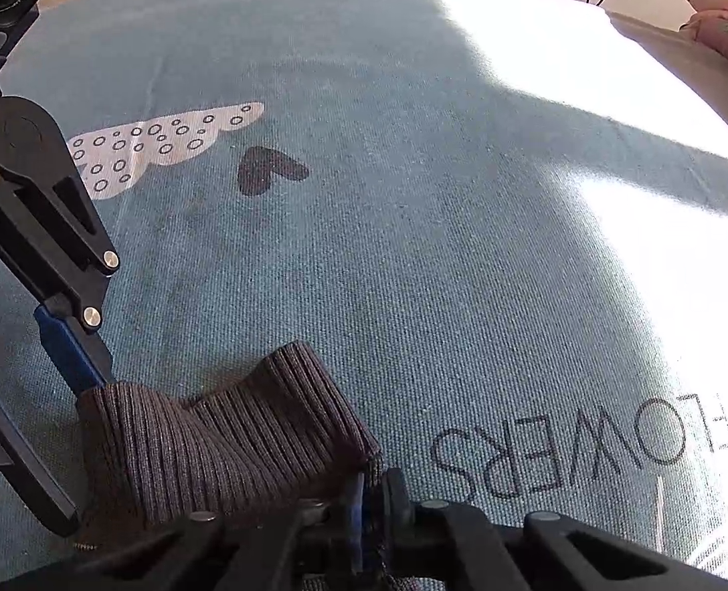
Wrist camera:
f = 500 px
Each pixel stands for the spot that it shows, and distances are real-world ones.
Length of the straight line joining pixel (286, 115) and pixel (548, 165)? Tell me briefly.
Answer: Straight line: 15.2 centimeters.
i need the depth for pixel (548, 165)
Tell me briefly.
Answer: I'd say 26.6 centimeters.
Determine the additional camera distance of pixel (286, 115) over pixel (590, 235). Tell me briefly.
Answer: My estimate is 4.4 centimeters.
